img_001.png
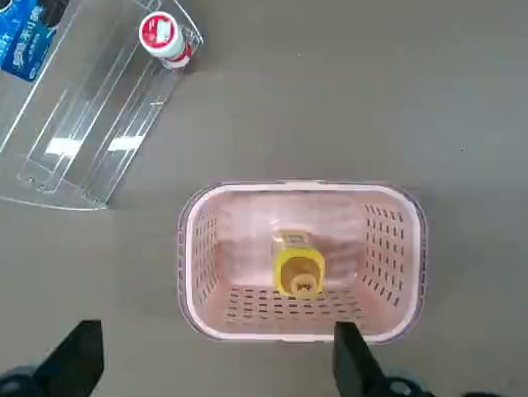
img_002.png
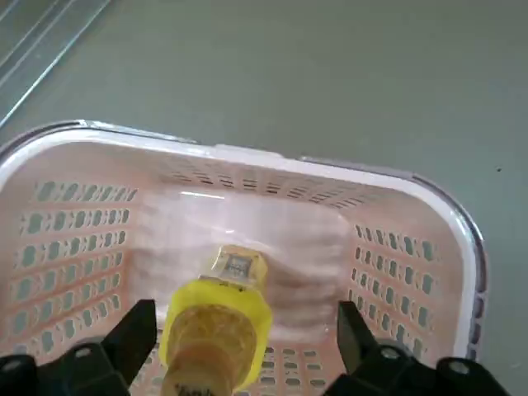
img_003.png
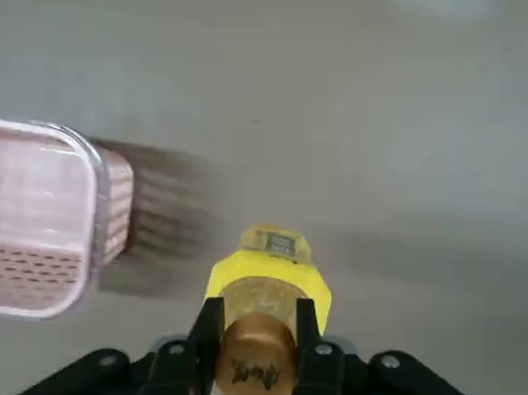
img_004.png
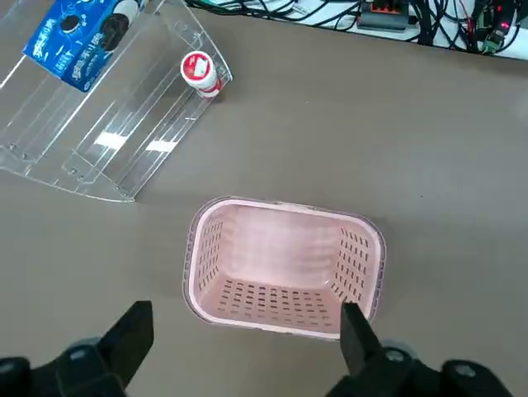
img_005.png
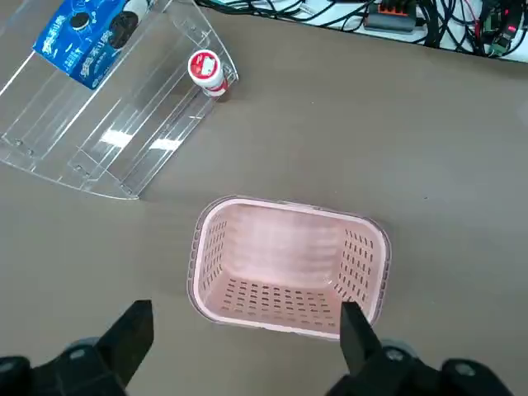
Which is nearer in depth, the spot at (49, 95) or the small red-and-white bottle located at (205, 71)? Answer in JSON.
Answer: {"value": "small red-and-white bottle located at (205, 71)"}
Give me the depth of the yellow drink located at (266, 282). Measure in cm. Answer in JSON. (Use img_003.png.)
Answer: {"value_cm": 17.6}
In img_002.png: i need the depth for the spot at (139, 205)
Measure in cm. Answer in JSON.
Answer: {"value_cm": 33.8}
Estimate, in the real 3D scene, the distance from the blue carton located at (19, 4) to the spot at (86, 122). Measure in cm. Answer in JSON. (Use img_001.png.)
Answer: {"value_cm": 27.2}
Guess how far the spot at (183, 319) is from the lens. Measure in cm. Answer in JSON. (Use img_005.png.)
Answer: {"value_cm": 66.9}
